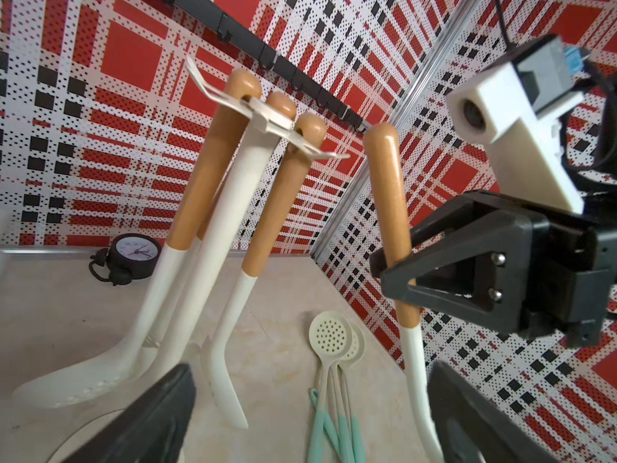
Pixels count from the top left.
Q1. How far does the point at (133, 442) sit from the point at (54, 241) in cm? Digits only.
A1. 62.3

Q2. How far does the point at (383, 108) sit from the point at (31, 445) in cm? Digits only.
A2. 91.0

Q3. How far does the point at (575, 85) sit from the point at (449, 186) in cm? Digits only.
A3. 65.5

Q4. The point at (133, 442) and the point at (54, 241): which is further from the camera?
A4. point at (54, 241)

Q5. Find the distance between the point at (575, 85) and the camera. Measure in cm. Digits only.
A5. 13.1

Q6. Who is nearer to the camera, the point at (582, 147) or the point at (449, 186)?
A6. point at (582, 147)

